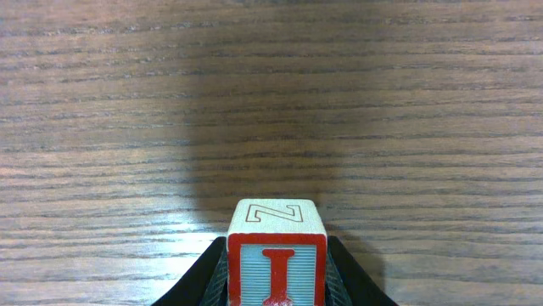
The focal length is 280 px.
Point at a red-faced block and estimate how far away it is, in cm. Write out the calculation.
Position in the image: (276, 246)
Edges: (228, 252), (326, 252)
Apparent span = 326 - 228 = 98 px
Actual span ≈ 2.9 cm
Depth = focal length * actual span / apparent span = 280 * 2.9 / 98 = 8.3 cm
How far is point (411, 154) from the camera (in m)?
0.11
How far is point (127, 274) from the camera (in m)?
0.12
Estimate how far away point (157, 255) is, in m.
0.12
